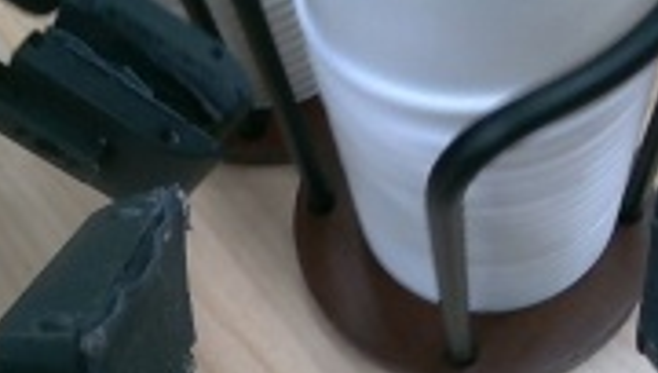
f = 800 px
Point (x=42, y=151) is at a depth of 15 cm.
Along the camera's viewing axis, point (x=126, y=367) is 7 cm out.
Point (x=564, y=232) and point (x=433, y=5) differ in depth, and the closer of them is point (x=433, y=5).
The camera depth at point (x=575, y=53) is 13 cm.
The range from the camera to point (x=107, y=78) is 15 cm.
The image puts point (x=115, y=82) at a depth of 15 cm.
